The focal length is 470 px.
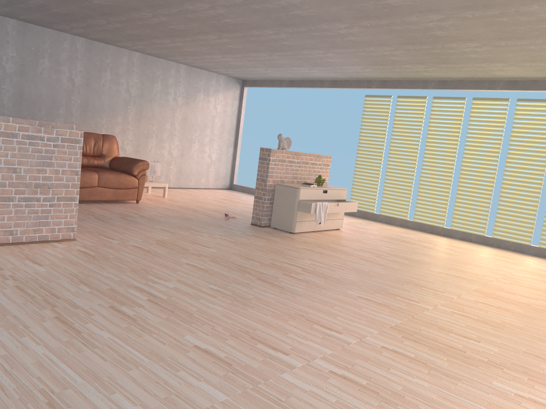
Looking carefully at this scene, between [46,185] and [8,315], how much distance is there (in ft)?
5.84

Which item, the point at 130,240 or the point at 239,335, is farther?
the point at 130,240

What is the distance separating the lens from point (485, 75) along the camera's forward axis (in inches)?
267

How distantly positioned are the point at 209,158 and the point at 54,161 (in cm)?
618

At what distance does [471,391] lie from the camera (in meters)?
2.35

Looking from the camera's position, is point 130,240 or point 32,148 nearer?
point 32,148

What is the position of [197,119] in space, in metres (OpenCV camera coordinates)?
(-1.56, -1.76, 9.81)

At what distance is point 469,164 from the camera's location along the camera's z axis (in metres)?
7.39

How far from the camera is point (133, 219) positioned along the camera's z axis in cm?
576

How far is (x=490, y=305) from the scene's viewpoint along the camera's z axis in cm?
392

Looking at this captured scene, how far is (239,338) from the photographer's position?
8.67ft

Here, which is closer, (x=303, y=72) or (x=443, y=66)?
(x=443, y=66)

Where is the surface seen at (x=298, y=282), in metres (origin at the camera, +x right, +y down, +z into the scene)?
(0.21, 0.65, 3.91)

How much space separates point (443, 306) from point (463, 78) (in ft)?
15.3

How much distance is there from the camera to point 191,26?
6.02 metres

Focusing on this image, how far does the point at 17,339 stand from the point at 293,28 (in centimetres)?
444

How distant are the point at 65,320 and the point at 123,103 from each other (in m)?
6.57

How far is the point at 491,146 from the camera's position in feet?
23.5

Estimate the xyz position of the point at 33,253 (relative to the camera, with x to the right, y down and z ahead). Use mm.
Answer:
(-1926, 393, 3808)

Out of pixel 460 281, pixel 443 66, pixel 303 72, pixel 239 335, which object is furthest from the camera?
pixel 303 72

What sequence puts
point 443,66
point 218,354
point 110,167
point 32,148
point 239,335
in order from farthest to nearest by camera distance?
point 110,167, point 443,66, point 32,148, point 239,335, point 218,354

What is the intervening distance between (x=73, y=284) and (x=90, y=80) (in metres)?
5.73

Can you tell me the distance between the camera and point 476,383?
2443 mm
